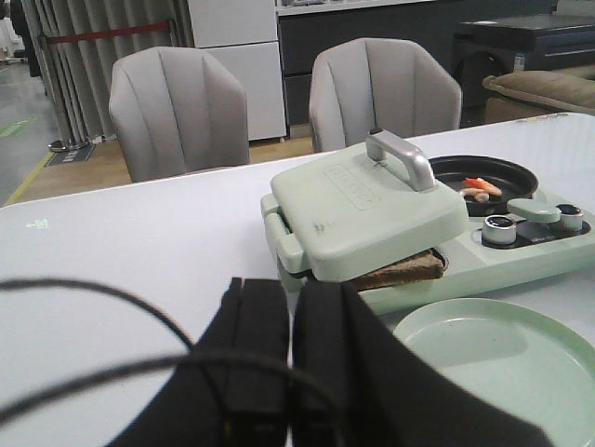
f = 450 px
Of the spot at pixel (x=177, y=112) and the spot at pixel (x=334, y=179), which has the smaller depth? Tell me briefly. -> The spot at pixel (x=334, y=179), it seems.
Camera-to-spot at pixel (x=33, y=299) range (inches)? Tell me briefly. -> 22.8 inches.
Determine whether the spot at pixel (x=191, y=51) is positioned farther from the camera than the spot at pixel (x=236, y=423). -> Yes.
Which of the spot at pixel (x=294, y=417) and the spot at pixel (x=416, y=237) is the camera farther from? Answer in a sentence. -> My answer is the spot at pixel (x=416, y=237).
What distance separates the spot at pixel (x=294, y=417) from the spot at pixel (x=236, y=423) (inches)? Tell me briefly. -> About 0.4 inches apart.
If you measured straight from the spot at pixel (x=416, y=237) to the spot at pixel (x=177, y=112) with a ruler, what would you get (inches)? Tell me briefly. -> Somewhere around 58.1 inches.
